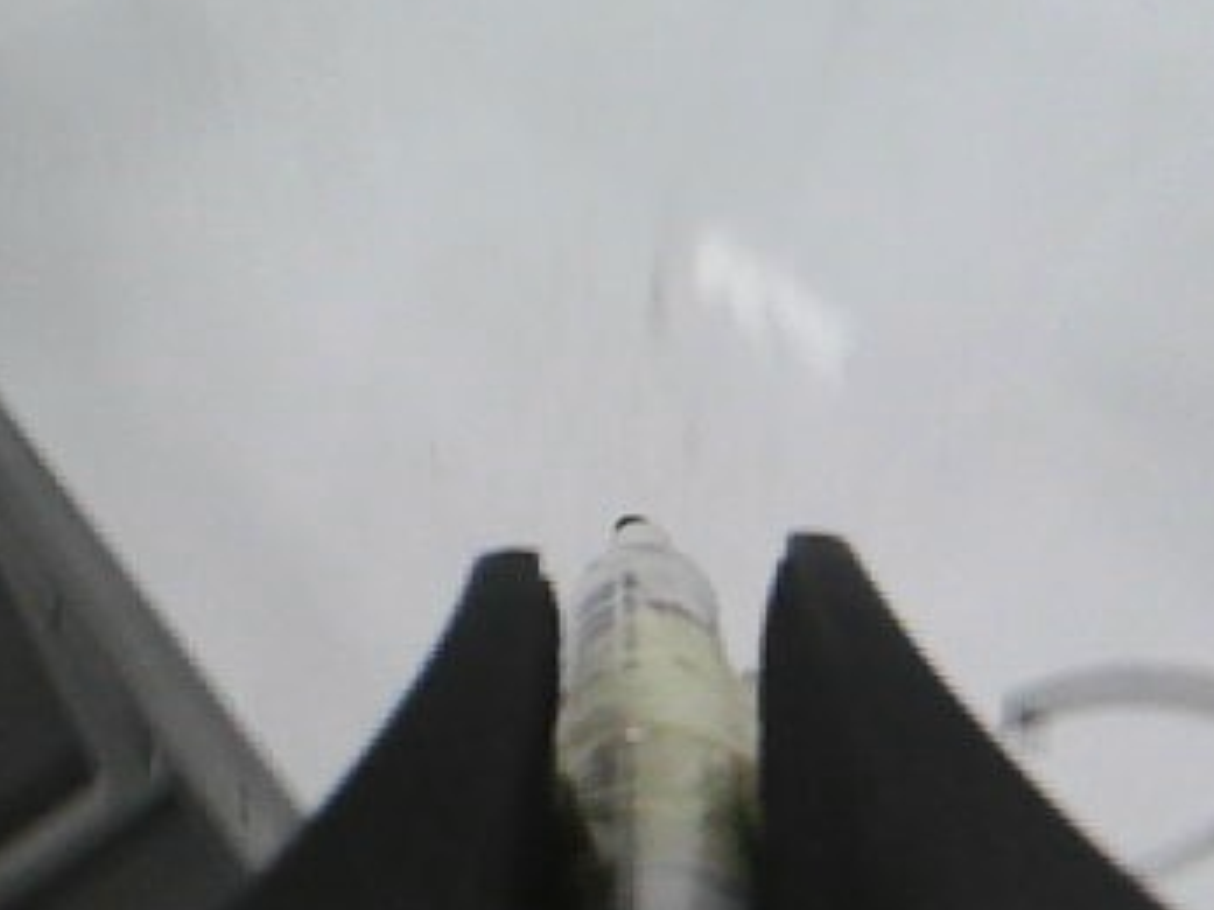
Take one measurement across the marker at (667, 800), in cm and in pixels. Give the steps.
Real span ≈ 1.0 cm
Opposite edges: (573, 805), (755, 796)
Span in the image = √((755 - 573)² + (805 - 796)²) = 182 px
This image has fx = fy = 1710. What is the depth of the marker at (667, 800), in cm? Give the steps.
Distance from the camera = focal length · real span / span in the image = 1710 · 1.0 / 182 = 9.4 cm
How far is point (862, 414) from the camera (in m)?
0.336
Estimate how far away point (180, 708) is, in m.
0.437
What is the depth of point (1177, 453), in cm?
29.4
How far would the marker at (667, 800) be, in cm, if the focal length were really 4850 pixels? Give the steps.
Distance from the camera = focal length · real span / span in the image = 4850 · 1.0 / 182 = 26.6 cm
